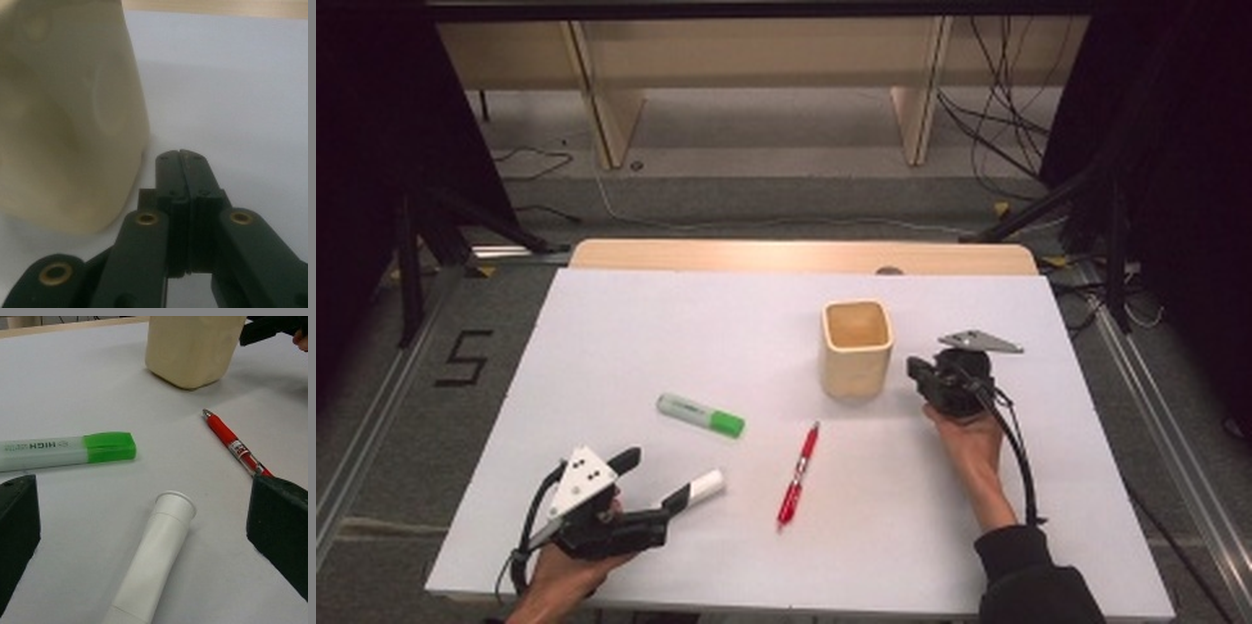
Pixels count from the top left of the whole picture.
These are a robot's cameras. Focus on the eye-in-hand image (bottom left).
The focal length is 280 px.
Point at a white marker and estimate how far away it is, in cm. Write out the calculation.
Pixel: (149, 562)
Edges: (134, 554), (169, 570)
Apparent size = sqrt((169 - 134)^2 + (570 - 554)^2) = 38 px
Physical size ≈ 2.0 cm
Depth = focal length * physical size / apparent size = 280 * 2.0 / 38 = 14.7 cm
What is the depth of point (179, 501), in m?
0.17
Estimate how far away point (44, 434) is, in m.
0.24
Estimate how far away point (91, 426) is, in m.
0.26
